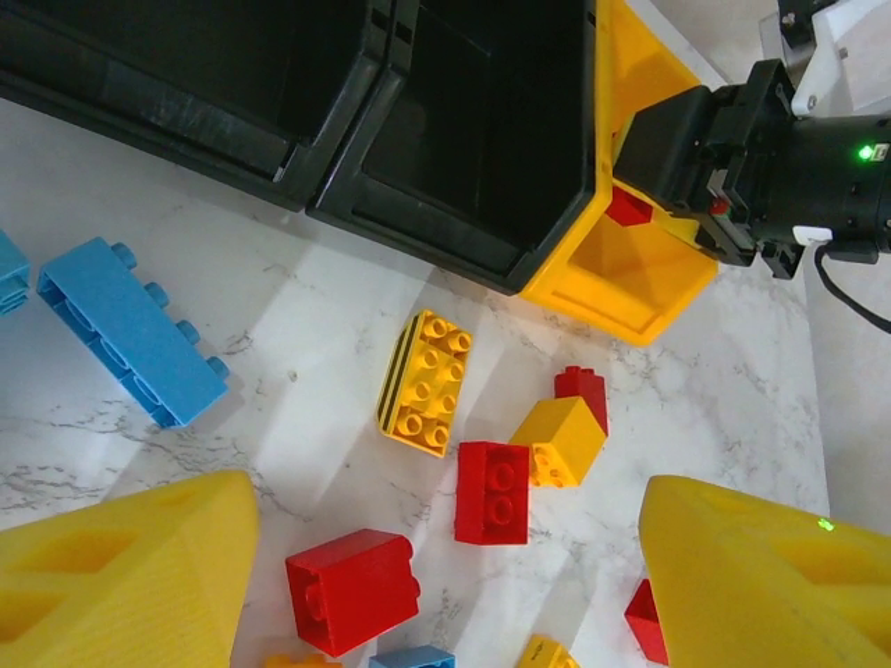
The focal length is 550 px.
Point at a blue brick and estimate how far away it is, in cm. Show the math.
Pixel: (91, 288)
Edge pixels: (67, 253), (207, 408)
Span in pixels = sqrt((207 - 67)**2 + (408 - 253)**2) = 209 px
Real span ~ 6.3 cm
Distance from the camera = focal length * real span / span in pixels = 550 * 6.3 / 209 = 16.6 cm
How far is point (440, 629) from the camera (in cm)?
25.6
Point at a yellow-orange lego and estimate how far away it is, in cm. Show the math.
Pixel: (428, 365)
Edge pixels: (408, 443), (439, 317)
Span in pixels = sqrt((439 - 408)**2 + (443 - 317)**2) = 130 px
Real span ~ 6.1 cm
Distance from the camera = focal length * real span / span in pixels = 550 * 6.1 / 130 = 25.8 cm
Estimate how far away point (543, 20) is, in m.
0.315
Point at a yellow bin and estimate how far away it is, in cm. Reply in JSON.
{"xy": [648, 270], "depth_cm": 36.2}
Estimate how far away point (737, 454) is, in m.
0.471
